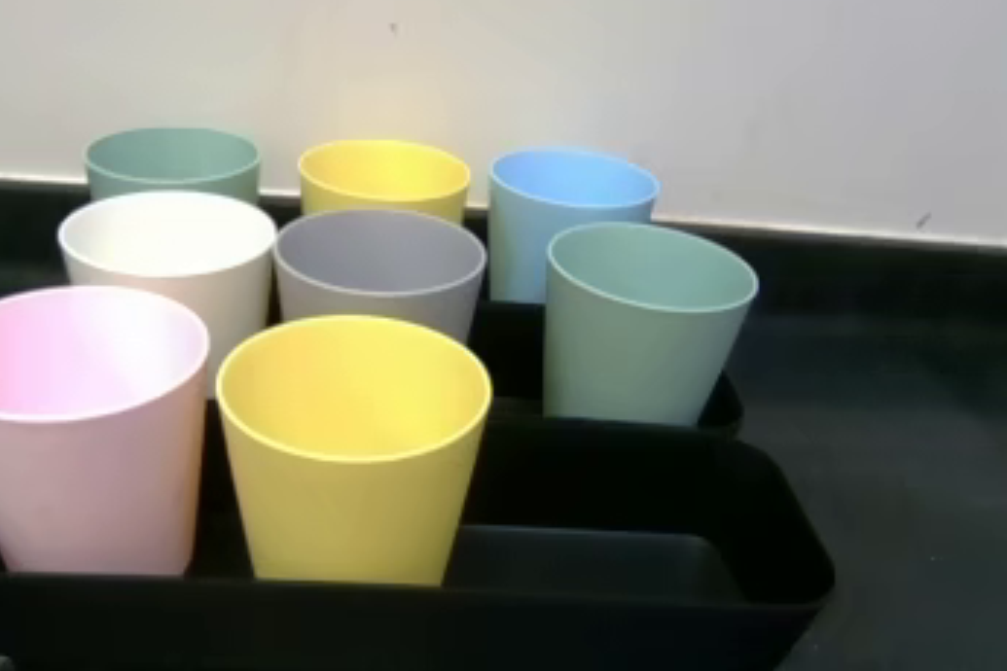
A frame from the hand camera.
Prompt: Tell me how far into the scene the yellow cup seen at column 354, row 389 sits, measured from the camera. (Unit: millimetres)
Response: The yellow cup seen at column 354, row 389 sits 310 millimetres from the camera.

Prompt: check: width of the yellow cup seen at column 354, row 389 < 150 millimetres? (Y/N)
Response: Y

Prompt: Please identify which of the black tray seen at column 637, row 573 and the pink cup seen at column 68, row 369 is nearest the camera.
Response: Measured from the camera, the closer of the black tray seen at column 637, row 573 and the pink cup seen at column 68, row 369 is the pink cup.

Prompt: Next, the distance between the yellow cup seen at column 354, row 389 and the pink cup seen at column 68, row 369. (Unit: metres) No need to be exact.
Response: The yellow cup seen at column 354, row 389 and the pink cup seen at column 68, row 369 sit about 0.09 metres from each other.

